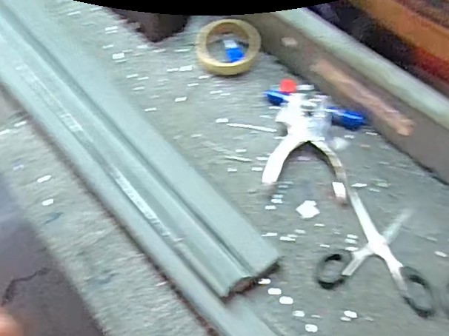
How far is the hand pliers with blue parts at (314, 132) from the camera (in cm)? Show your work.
Opposite edges: (290, 78), (267, 186)
True size parallel to the image plane: about 14.6 cm
Size in the image = sqrt((290 - 267)^2 + (186 - 78)^2) = 110 px
Focal length: about 450 px
Distance from the camera = focal length * true size / size in the image = 450 * 14.6 / 110 = 59.7 cm
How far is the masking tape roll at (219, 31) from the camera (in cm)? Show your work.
Opposite edges: (195, 47), (260, 47)
True size parallel to the image plane: about 9.8 cm
Size in the image = 260 - 195 = 65 px
Distance from the camera = focal length * true size / size in the image = 450 * 9.8 / 65 = 67.8 cm
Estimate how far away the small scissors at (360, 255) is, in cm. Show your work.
Opposite edges: (316, 267), (434, 301)
True size parallel to the image plane: about 13.9 cm
Size in the image = sqrt((434 - 316)^2 + (301 - 267)^2) = 123 px
Distance from the camera = focal length * true size / size in the image = 450 * 13.9 / 123 = 50.9 cm
